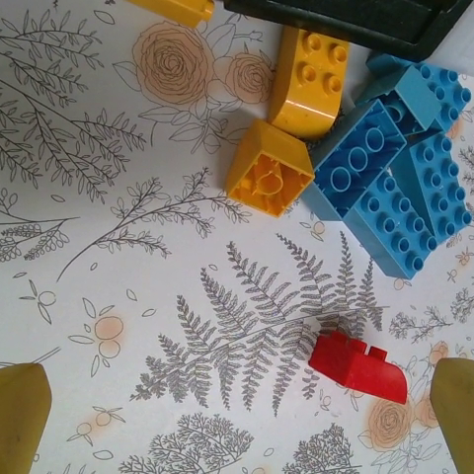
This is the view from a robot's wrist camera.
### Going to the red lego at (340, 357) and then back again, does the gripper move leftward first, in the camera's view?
no

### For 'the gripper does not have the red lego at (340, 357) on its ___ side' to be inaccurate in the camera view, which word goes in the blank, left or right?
right

